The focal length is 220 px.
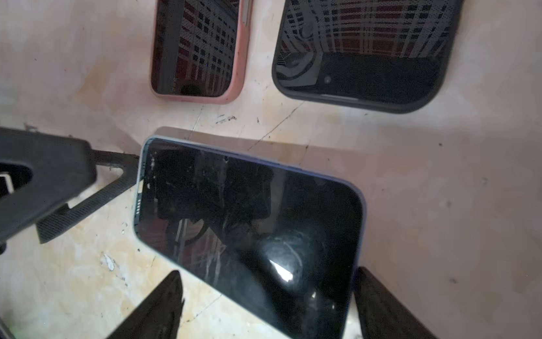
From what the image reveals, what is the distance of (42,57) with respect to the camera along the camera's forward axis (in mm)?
231

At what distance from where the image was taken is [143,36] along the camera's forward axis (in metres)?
0.166

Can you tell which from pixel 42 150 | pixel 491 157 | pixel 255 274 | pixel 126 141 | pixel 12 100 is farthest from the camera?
pixel 12 100

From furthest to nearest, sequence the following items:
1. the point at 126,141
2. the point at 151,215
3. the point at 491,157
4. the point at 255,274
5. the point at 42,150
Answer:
the point at 126,141 > the point at 151,215 > the point at 255,274 > the point at 491,157 > the point at 42,150

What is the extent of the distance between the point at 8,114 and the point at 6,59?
6.8 centimetres

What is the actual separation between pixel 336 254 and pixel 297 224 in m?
0.021

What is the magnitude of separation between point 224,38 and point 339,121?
0.263ft

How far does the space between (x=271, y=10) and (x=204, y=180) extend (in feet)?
0.326

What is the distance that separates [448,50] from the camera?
8.4cm

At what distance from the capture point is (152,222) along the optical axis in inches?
5.80

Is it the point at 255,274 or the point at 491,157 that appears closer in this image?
the point at 491,157

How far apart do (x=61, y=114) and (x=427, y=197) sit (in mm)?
313

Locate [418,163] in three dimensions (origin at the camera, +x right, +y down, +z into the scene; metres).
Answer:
(0.065, -0.003, 0.098)

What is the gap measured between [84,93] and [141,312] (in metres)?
0.217

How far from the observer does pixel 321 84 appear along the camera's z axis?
102 mm

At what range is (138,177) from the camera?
0.503ft

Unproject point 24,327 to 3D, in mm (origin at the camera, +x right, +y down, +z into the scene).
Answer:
(-288, 171, 256)

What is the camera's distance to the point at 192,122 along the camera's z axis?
14.7 cm

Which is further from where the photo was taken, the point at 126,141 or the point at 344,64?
the point at 126,141

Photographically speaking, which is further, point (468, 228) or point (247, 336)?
point (247, 336)

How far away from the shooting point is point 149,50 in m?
0.163

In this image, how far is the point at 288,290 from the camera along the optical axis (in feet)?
0.355

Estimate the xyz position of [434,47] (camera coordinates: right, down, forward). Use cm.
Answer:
(6.4, -4.5, 8.5)
